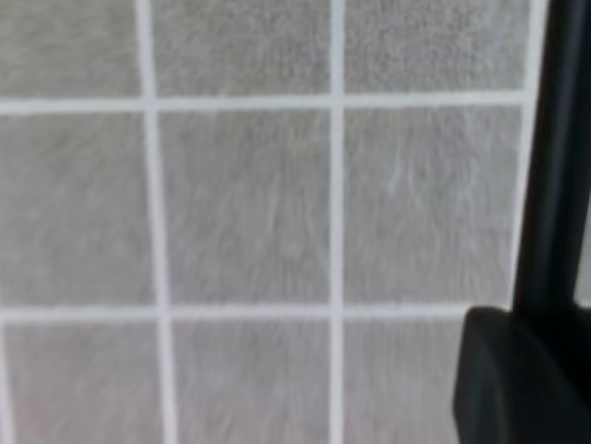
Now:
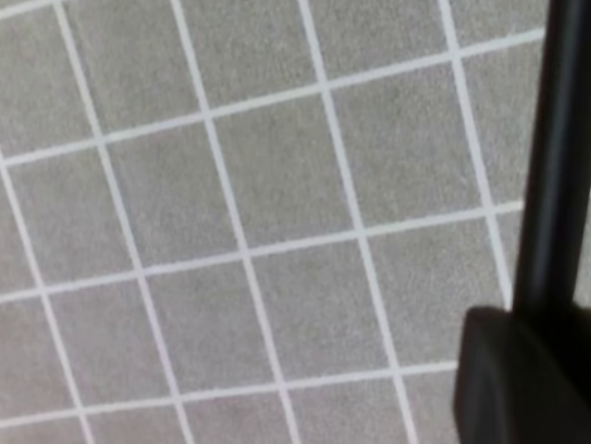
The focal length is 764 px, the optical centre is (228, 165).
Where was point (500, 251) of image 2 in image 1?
[167, 371]
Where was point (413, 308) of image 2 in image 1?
[44, 429]
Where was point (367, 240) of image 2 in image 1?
out of view
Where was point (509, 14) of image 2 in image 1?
[227, 68]
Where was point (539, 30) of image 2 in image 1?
[260, 98]
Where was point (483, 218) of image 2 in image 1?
[152, 326]
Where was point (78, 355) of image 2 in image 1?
out of view
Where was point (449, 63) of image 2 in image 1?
[140, 115]
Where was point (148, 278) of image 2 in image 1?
out of view
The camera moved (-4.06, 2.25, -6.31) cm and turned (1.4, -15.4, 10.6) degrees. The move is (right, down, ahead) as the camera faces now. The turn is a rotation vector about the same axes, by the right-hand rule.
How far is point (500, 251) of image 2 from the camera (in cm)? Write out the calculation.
Match in image 1: (167, 371)
Lens distortion: small
Without the rotation = (167, 371) rotated by (-1.4, 15.4, -10.6) degrees = (416, 384)
Shift in y = 384 - 251 = 133 px
Pixels from centre = 384 - 165 = 219 px
Depth = (focal length · move down - pixels from centre · move ahead) / shift = (764 · 2.25 - 219 · (-6.31)) / 133 = (1719 - (-1381.89)) / 133 = 3100.89 / 133 = 23.3 cm
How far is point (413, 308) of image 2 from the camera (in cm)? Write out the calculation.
Match in image 1: (44, 429)
Lens distortion: small
Without the rotation = (44, 429) rotated by (-1.4, 15.4, -10.6) degrees = (303, 455)
Shift in y = 455 - 308 = 147 px
Pixels from centre = 455 - 165 = 290 px
Depth = (focal length · move down - pixels from centre · move ahead) / shift = (764 · 2.25 - 290 · (-6.31)) / 147 = (1719 - (-1829.9)) / 147 = 3548.9 / 147 = 24.1 cm
